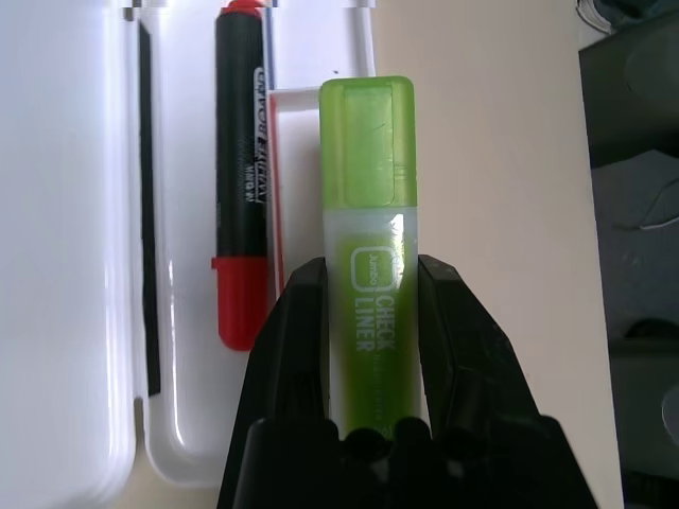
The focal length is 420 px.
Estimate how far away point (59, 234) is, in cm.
14.2
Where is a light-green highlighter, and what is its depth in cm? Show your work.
Pixel: (370, 212)
Opposite edges: (326, 259), (417, 256)
Size in the image = √((417 - 326)² + (259 - 256)²) = 91 px
Physical size ≈ 2.4 cm
Distance from the camera = focal length × physical size / size in the image = 420 × 2.4 / 91 = 11.1 cm
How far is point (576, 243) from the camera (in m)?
0.16
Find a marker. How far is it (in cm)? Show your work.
Pixel: (242, 191)
Opposite edges: (216, 176), (267, 176)
Size in the image = 267 - 216 = 51 px
Physical size ≈ 1.8 cm
Distance from the camera = focal length × physical size / size in the image = 420 × 1.8 / 51 = 14.8 cm
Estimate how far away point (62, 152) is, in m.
0.14
